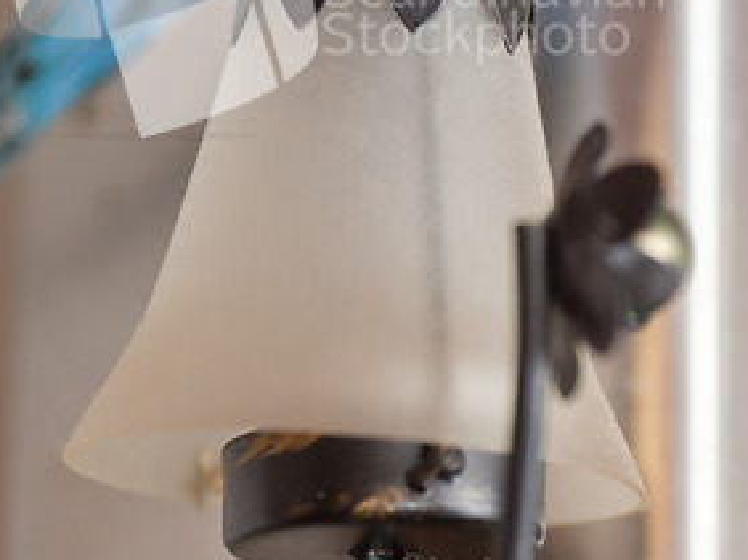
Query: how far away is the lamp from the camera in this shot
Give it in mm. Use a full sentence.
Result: The z-distance from the camera to the lamp is 511mm.
